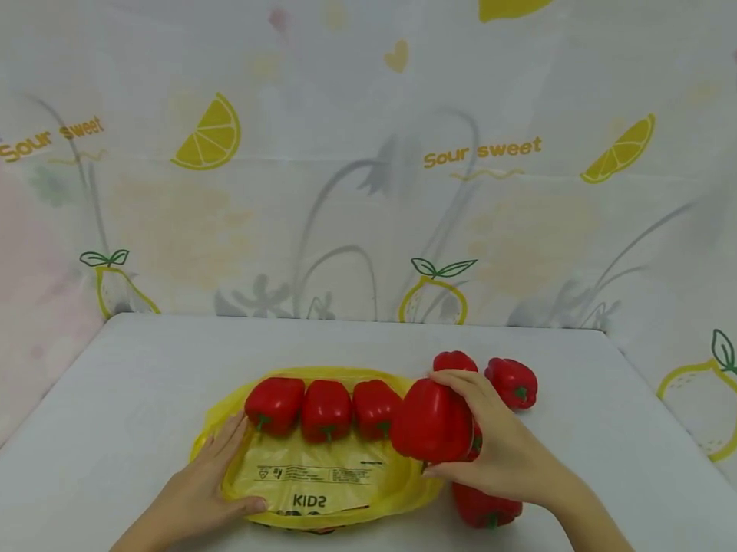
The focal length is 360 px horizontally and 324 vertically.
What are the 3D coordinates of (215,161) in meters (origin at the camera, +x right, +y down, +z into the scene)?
(-0.214, -0.178, 0.501)

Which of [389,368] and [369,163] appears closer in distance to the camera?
[369,163]

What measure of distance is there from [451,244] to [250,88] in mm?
390

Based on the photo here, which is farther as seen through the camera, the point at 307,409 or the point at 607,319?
the point at 607,319

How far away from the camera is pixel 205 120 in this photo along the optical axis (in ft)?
1.538

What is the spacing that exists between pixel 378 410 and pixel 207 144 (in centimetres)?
45.7

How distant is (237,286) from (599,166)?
617 mm

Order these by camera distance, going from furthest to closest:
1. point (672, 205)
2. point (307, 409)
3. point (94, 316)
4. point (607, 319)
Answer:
point (607, 319) → point (94, 316) → point (672, 205) → point (307, 409)

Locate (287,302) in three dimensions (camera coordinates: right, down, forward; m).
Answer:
(-0.152, 0.056, 0.679)

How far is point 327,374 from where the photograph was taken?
1.757ft

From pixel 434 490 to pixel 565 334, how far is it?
0.455m

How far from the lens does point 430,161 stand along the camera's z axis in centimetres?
52.2

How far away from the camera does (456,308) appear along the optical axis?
2.302 ft

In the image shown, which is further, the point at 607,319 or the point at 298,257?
the point at 607,319

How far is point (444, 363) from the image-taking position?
57.5 centimetres

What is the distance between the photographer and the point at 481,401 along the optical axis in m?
0.335

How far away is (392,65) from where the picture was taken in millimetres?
438

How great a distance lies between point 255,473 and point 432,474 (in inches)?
9.99

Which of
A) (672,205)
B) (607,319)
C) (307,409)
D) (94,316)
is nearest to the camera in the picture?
(307,409)

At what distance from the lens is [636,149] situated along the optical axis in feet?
1.724

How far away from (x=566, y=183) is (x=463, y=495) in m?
0.488

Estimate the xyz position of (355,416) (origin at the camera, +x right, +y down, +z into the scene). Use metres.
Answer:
(-0.018, 0.215, 0.496)

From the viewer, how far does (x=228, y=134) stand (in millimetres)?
484
